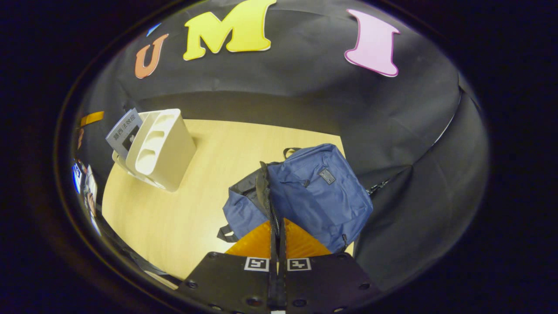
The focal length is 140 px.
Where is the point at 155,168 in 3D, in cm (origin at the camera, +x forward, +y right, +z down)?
(27.4, -31.1, -0.4)

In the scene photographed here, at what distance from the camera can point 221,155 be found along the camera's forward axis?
478 millimetres

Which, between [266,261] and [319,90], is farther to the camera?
[319,90]

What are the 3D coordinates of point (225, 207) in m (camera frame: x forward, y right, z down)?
(0.365, -0.137, 0.116)

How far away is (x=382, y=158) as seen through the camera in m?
0.46

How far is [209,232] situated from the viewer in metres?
0.34

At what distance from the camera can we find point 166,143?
0.30 meters

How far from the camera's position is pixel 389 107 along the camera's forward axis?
0.31 m

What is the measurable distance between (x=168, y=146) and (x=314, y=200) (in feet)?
1.45

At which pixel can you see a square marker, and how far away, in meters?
[256,264], 0.065 meters

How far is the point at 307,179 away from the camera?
1.249 feet

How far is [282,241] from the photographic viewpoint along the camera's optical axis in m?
0.10

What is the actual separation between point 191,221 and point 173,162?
20.8 centimetres

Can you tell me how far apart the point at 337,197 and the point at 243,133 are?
0.42 m

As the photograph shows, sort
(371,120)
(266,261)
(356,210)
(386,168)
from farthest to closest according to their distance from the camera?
1. (386,168)
2. (371,120)
3. (356,210)
4. (266,261)

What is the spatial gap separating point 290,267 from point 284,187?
311 mm

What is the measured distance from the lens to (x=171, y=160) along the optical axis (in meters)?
0.34

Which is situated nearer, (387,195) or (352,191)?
(352,191)
